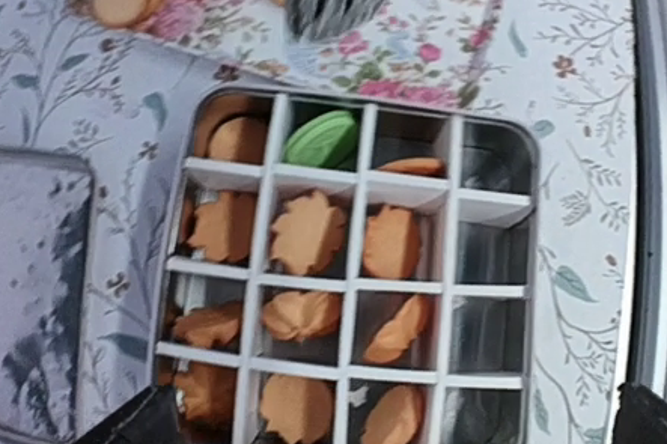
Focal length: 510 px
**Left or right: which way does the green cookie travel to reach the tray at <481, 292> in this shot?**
Right

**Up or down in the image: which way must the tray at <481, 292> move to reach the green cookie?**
Up

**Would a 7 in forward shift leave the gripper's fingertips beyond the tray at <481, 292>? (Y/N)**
Y

